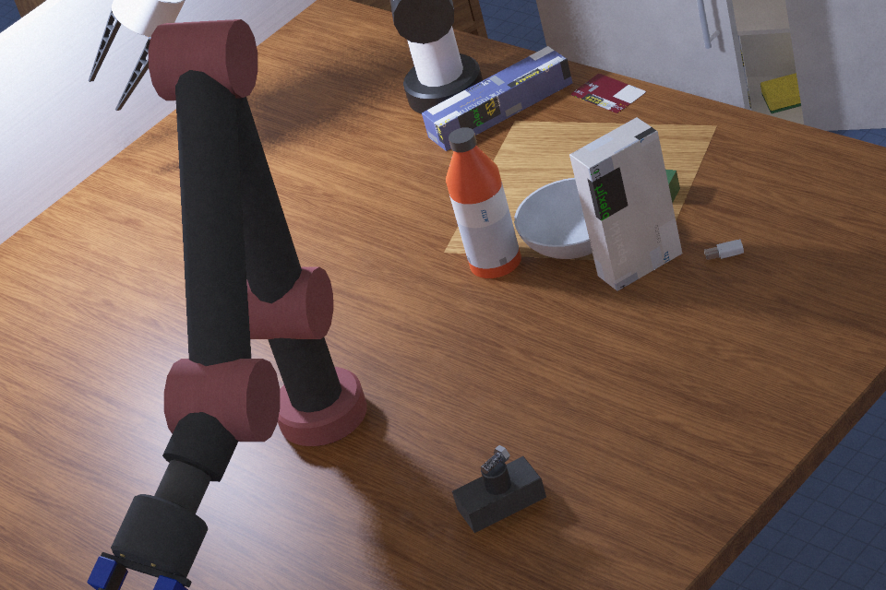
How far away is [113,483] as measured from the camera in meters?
2.43

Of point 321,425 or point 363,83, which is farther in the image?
point 363,83

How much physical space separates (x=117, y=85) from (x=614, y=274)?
0.82 m

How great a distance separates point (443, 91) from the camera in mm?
2835

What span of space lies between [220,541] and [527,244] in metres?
0.52

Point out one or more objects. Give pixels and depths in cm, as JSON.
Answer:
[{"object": "cylinder", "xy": [497, 479], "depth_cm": 222.3}]

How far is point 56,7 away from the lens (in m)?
2.82

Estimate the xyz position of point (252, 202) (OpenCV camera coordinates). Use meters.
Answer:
(-0.194, -0.094, 2.226)

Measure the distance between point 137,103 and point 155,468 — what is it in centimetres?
70.2

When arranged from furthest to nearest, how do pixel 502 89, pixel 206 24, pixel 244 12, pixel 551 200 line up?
pixel 244 12 → pixel 502 89 → pixel 551 200 → pixel 206 24

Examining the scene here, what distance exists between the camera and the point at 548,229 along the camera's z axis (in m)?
2.60

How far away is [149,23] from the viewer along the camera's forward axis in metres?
2.73

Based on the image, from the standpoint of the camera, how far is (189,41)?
2125mm

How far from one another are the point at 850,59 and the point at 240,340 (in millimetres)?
2039

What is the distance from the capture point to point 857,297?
2.39 meters

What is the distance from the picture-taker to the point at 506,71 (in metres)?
2.83

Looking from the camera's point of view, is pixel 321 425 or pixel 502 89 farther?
pixel 502 89

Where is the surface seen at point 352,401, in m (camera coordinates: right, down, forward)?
(-0.099, 0.117, 2.396)
